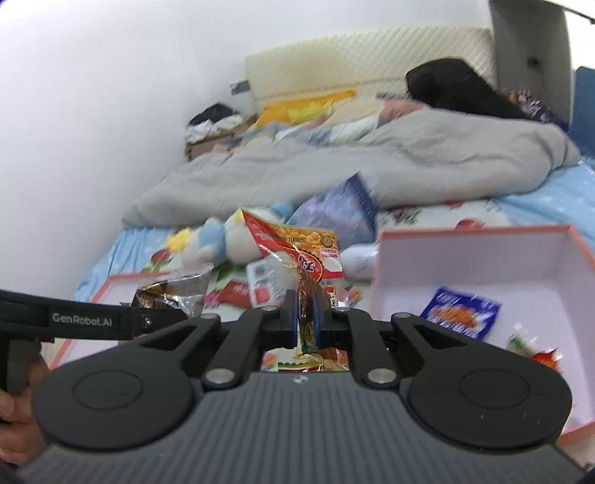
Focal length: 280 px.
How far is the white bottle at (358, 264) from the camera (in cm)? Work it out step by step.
Physical size ~ 6.3 cm
Opposite edges: (358, 244), (358, 280)
Apparent size = 280 - 244 = 36 px
Depth = focal length * physical size / apparent size = 280 * 6.3 / 36 = 49.0 cm
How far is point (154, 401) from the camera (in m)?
0.042
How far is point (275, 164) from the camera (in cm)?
86.3
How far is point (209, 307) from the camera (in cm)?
50.5
